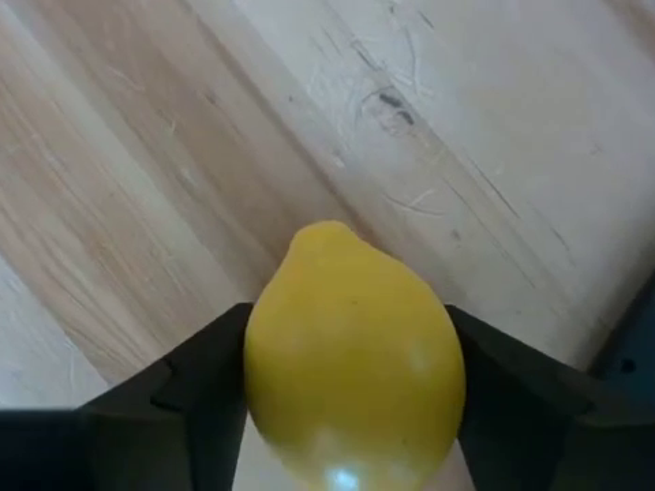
(1) Of the two, the surface at (4, 83) and the yellow lemon at (352, 362), which one is farther back? Tell me briefly.
Solution: the surface at (4, 83)
(2) Of the two, the surface at (265, 94) and the surface at (380, 348), which one is farther back? Tell me briefly.
Solution: the surface at (265, 94)
(3) Of the two, the surface at (33, 212) and the surface at (576, 389), which one is farther back? Tell me briefly.
Solution: the surface at (33, 212)
(4) Of the two, the surface at (139, 27) and the surface at (332, 460), which one is farther back? Tell me briefly.
Solution: the surface at (139, 27)
